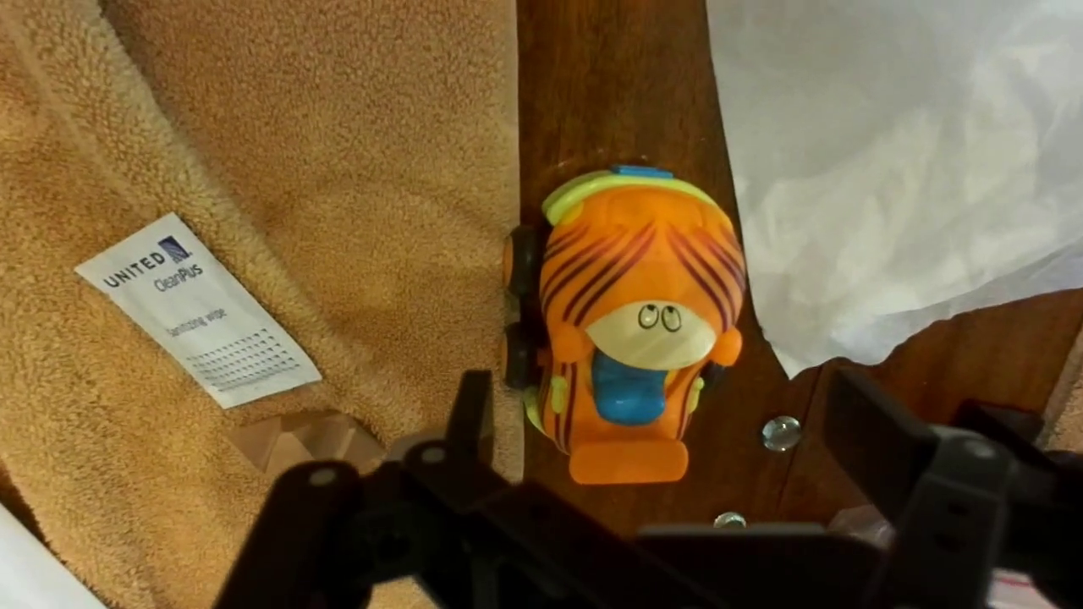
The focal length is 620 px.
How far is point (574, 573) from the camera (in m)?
0.08
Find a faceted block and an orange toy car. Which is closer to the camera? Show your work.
Faceted block: at (309, 440), depth ~ 26.0 cm
Orange toy car: at (640, 337), depth ~ 21.0 cm
Compare the depths: 21.0 < 26.0
Closer to the camera: orange toy car
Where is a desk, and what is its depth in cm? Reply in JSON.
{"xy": [617, 85], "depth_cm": 24.1}
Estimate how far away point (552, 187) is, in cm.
25.4
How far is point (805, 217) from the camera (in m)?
0.27
